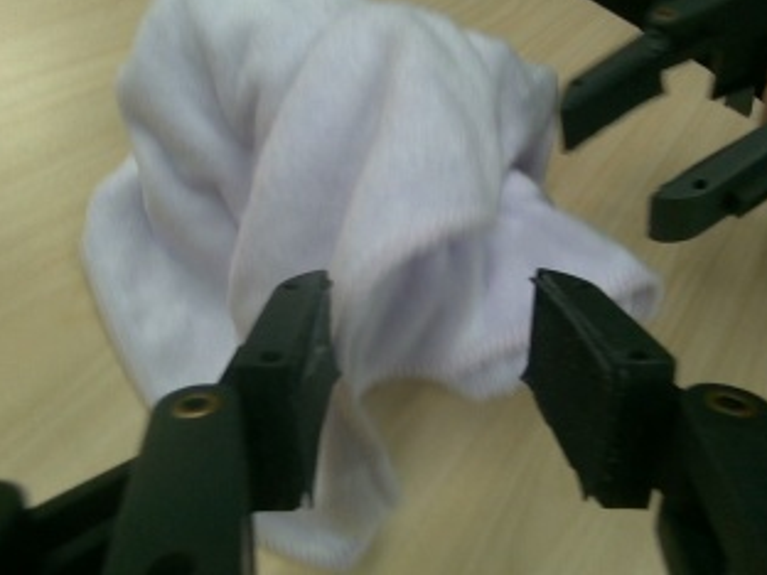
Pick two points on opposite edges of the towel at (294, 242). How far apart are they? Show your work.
Actual size ≈ 17.8 cm
Endpoints: (133, 380), (515, 55)
Size in pixels = √((515 − 133)² + (380 − 55)²) = 502 px
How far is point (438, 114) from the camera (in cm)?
15.1
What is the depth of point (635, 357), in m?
0.073
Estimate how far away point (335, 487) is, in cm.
16.9
